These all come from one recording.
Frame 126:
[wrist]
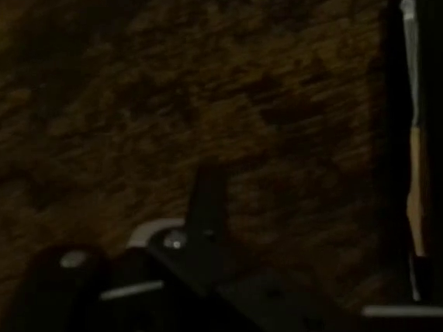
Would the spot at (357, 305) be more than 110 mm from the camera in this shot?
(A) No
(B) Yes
(B) Yes
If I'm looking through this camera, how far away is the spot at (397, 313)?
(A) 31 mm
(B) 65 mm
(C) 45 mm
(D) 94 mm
(D) 94 mm
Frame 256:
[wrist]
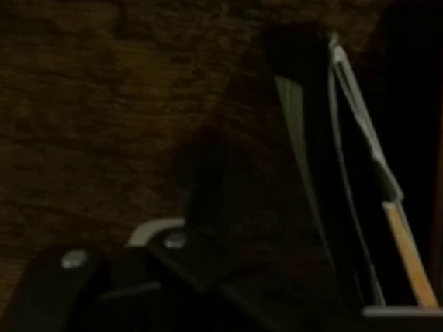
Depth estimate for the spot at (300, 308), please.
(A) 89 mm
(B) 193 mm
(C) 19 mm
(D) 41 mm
(A) 89 mm
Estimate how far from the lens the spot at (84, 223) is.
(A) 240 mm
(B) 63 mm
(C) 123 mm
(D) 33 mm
(A) 240 mm
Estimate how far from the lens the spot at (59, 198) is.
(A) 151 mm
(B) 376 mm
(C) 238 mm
(C) 238 mm
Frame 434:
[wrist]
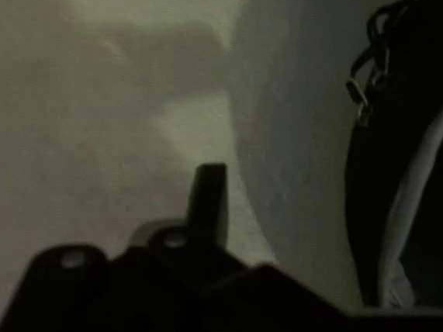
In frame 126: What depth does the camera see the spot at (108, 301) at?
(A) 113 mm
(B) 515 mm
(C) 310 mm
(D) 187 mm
(A) 113 mm
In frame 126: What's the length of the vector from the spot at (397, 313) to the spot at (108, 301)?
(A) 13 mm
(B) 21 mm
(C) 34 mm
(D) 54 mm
(D) 54 mm
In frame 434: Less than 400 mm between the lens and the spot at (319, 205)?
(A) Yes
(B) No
(A) Yes
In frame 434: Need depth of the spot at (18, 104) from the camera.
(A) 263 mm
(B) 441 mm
(A) 263 mm
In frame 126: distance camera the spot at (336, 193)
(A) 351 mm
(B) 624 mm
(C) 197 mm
(C) 197 mm
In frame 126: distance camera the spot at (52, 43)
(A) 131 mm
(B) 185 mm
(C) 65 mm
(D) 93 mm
(B) 185 mm
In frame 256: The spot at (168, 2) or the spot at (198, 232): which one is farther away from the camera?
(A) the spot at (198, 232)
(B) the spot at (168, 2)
(B) the spot at (168, 2)
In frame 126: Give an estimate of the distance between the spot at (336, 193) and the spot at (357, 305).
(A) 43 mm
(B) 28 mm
(A) 43 mm
